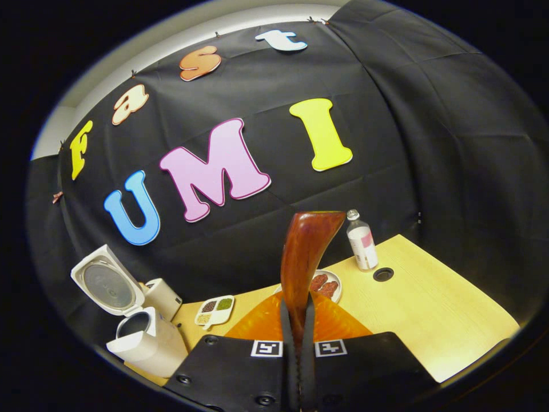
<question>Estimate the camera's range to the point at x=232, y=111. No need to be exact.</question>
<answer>0.57 m</answer>
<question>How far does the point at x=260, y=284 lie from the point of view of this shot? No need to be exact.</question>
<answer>0.69 m</answer>
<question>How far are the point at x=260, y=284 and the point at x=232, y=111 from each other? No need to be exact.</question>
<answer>0.77 m</answer>
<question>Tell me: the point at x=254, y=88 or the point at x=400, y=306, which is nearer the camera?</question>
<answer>The point at x=400, y=306</answer>
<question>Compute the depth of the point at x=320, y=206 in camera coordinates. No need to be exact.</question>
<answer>0.64 m</answer>
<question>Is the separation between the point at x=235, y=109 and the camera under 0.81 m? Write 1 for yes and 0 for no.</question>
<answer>1</answer>
